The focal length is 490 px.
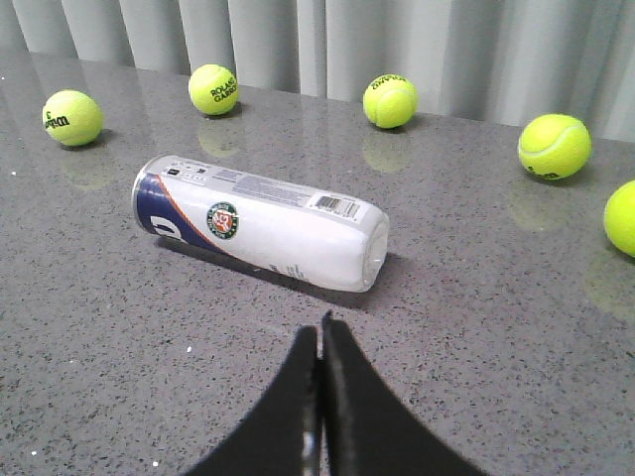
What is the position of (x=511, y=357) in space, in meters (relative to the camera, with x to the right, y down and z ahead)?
(0.132, 0.088, 0.329)

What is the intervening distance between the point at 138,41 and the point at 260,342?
0.73 metres

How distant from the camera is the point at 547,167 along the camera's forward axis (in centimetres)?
49.5

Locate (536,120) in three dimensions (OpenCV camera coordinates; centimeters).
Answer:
(23.0, -11.0, 51.1)

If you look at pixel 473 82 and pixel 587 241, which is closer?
pixel 587 241

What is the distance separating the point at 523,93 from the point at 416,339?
1.387 ft

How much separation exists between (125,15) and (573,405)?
2.883 feet

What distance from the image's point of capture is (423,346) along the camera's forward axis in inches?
13.32

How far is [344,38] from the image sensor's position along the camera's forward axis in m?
0.69

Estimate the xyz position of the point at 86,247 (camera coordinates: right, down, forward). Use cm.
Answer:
(-20.6, 1.9, 44.6)

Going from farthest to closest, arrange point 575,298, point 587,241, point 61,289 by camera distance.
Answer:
point 587,241, point 61,289, point 575,298

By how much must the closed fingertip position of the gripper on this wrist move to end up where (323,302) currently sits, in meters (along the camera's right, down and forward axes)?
(0.004, 0.027, 0.260)

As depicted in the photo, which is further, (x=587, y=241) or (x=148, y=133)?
(x=148, y=133)

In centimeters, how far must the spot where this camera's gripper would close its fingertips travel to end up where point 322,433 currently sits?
2.8

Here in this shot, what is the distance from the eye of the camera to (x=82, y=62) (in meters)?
0.93

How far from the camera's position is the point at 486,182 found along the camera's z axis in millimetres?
521

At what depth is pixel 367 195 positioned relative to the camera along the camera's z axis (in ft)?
1.66

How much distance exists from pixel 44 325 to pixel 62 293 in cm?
3.5

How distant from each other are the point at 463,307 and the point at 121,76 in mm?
738

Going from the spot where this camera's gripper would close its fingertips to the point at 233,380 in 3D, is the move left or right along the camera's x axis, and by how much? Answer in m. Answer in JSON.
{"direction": "left", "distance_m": 0.056}

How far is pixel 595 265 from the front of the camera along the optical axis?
405 mm

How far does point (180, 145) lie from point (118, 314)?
30.2cm

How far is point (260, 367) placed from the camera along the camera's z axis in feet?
1.08

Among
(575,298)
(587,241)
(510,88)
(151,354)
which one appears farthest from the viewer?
(510,88)

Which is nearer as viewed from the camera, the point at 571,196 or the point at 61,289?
the point at 61,289

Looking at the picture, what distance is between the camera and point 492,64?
2.114ft

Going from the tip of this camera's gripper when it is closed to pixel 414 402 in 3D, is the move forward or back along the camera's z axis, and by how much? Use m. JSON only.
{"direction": "forward", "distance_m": 0.186}
